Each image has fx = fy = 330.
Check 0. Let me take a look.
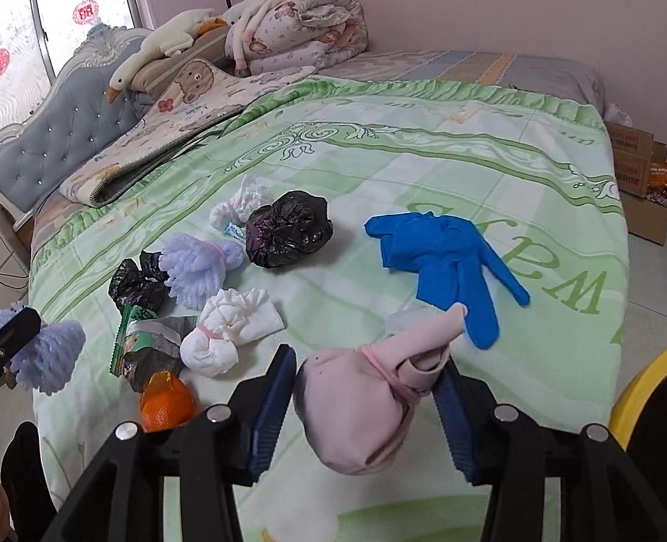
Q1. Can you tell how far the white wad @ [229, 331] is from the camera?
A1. roughly 225 millimeters

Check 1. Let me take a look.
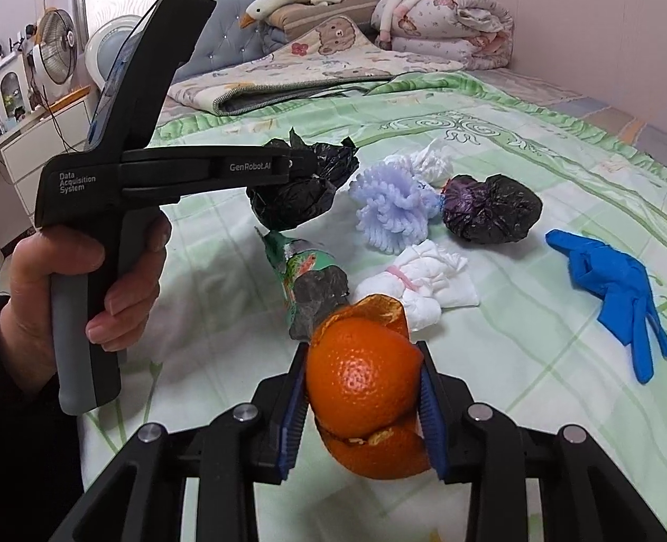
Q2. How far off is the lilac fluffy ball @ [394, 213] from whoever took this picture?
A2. roughly 244 millimeters

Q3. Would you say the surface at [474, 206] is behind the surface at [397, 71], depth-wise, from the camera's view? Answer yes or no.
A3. no

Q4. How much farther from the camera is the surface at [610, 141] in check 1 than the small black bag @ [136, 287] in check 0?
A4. 227 millimeters

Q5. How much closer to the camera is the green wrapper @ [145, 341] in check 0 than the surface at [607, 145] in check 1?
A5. 292 millimeters

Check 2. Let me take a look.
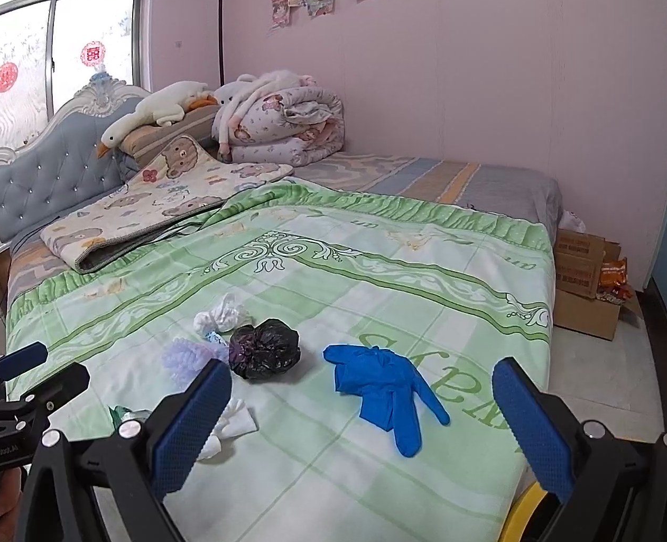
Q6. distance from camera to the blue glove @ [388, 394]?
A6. roughly 298 millimeters

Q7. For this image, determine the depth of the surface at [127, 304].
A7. roughly 513 millimeters

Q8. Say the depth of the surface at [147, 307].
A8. roughly 505 millimeters

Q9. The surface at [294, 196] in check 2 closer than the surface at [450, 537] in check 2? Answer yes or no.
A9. no

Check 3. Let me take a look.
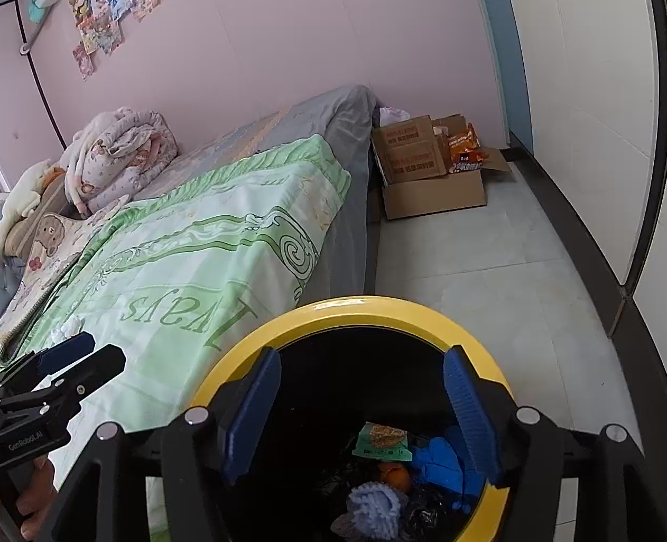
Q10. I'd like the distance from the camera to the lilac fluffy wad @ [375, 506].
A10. roughly 308 millimeters

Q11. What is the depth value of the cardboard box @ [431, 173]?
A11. roughly 1257 millimeters

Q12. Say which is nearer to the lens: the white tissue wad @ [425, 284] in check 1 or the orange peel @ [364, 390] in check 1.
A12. the orange peel

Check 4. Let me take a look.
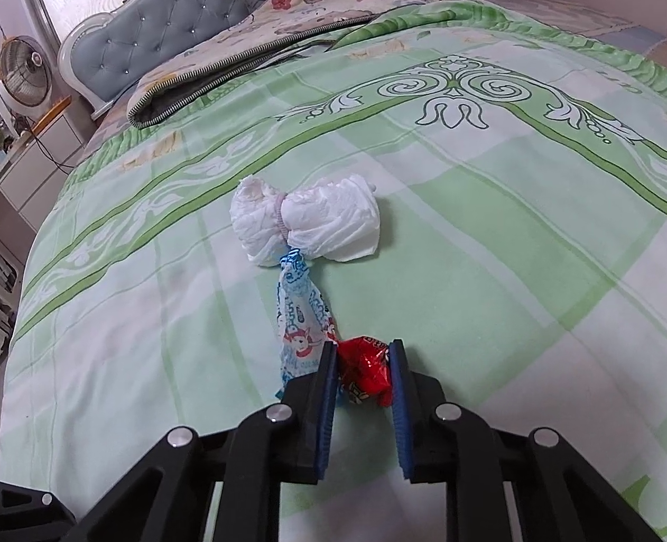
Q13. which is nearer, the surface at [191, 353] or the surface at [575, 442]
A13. the surface at [575, 442]

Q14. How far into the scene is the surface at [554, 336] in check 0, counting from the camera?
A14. roughly 195 millimeters

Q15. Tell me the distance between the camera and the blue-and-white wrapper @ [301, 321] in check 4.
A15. roughly 137 millimeters

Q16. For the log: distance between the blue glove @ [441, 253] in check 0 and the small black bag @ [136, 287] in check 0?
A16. roughly 284 millimeters

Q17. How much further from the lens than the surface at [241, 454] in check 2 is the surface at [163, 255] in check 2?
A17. roughly 443 millimeters

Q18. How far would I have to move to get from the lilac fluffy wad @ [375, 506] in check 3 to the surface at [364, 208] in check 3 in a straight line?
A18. roughly 757 millimeters

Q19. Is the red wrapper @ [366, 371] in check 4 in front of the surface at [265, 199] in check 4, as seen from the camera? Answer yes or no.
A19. yes

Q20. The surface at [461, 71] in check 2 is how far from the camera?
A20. roughly 1271 millimeters

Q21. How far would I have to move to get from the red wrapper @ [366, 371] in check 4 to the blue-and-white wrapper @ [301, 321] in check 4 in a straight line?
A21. roughly 36 millimeters

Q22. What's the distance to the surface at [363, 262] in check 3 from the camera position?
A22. roughly 814 millimeters

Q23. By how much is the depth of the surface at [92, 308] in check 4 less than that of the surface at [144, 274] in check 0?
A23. 87 millimeters

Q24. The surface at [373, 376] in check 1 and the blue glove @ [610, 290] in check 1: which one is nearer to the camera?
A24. the surface at [373, 376] in check 1

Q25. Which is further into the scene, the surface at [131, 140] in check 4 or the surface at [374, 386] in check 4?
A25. the surface at [131, 140] in check 4

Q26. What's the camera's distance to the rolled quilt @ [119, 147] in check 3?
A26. roughly 1295 millimeters

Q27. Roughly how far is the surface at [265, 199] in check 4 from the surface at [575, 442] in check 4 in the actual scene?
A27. roughly 182 millimeters

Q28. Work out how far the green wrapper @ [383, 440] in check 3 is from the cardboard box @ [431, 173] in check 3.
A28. roughly 1123 millimeters

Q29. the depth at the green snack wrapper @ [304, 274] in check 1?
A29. roughly 174 millimeters

